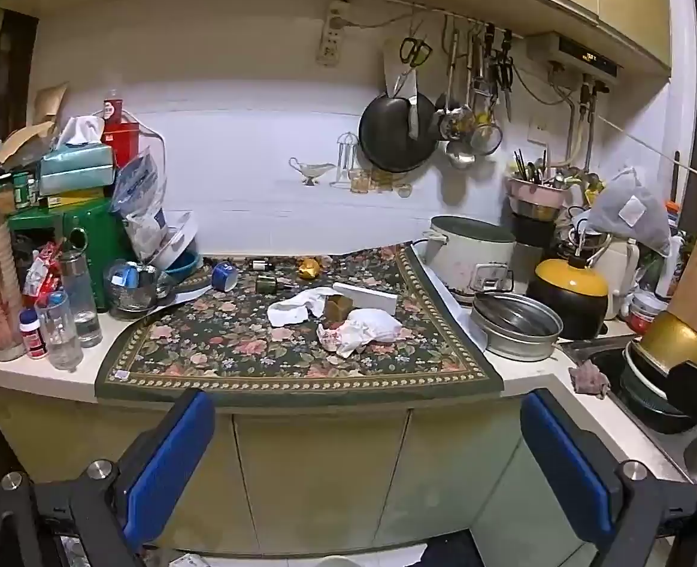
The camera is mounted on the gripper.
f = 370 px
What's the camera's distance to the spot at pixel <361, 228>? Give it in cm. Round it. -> Approximately 105 centimetres.
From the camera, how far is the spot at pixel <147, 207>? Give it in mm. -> That's 790 millimetres.
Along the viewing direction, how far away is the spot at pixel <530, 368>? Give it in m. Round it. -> Looks like 0.67 metres.
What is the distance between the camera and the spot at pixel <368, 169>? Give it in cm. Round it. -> Close to 99 centimetres.
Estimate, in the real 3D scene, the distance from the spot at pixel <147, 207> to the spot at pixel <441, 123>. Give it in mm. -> Straight line: 773 millimetres.
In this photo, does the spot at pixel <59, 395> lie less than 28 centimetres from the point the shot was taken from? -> nope
